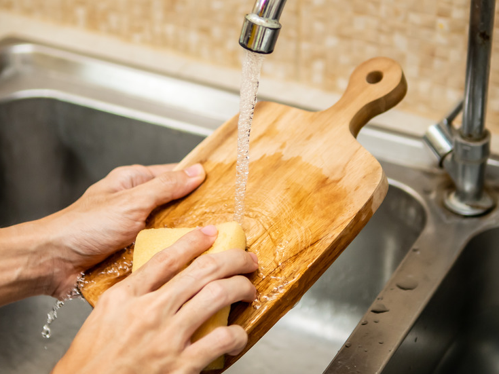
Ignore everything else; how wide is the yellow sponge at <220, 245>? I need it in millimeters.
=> Just about 88 mm.
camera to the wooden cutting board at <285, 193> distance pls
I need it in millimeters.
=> Somewhere near 849 mm.
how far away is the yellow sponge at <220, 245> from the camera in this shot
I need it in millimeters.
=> Somewhere near 804 mm.
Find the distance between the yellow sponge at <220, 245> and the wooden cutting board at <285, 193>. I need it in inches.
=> roughly 3.1 in
